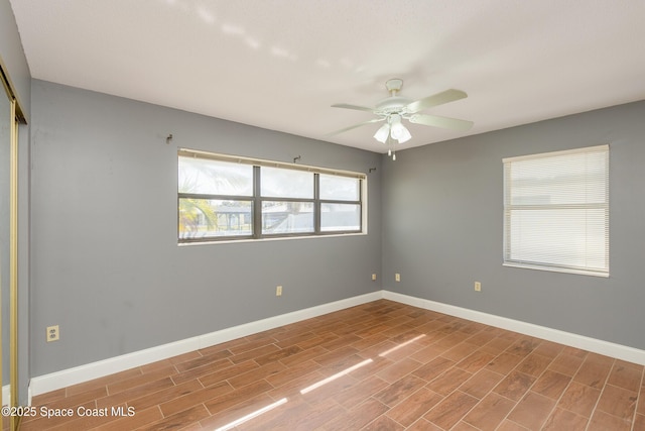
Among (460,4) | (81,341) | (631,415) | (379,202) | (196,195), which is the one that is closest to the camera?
(460,4)

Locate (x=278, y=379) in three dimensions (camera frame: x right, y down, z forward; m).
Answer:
(-0.37, 1.37, 2.56)

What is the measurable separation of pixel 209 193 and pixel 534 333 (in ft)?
12.9

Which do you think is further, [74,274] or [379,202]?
[379,202]

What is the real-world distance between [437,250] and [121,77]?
4082 mm

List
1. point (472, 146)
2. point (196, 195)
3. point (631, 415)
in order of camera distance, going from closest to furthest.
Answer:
1. point (631, 415)
2. point (196, 195)
3. point (472, 146)

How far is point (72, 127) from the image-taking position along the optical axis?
8.18 feet

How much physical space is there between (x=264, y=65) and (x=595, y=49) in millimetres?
2134

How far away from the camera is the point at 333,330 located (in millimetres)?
3646

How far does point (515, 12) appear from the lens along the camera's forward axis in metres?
1.56

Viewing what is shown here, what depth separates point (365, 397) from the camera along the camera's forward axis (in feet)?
7.57

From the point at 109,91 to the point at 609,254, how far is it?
4.85m

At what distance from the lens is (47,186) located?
2396 millimetres

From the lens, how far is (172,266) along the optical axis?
2.98 metres

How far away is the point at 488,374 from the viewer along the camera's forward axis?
262cm

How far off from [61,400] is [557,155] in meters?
5.03

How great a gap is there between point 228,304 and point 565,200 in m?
3.83

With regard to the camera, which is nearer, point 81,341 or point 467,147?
point 81,341

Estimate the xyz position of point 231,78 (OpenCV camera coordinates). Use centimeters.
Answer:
(-70, -105, 234)

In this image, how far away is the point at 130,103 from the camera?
9.03 feet

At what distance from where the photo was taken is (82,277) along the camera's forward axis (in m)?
2.53

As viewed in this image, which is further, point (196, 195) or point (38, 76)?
point (196, 195)

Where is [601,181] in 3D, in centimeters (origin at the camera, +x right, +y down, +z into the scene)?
(279, -34, 306)
